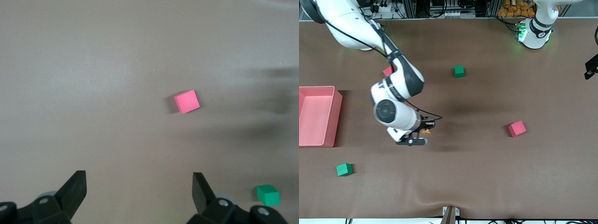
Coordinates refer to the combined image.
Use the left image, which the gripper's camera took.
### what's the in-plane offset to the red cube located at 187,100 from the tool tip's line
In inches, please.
I'd say 4.9 inches to the right and 2.6 inches up.

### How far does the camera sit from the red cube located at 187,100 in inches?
Approximately 22.6 inches.

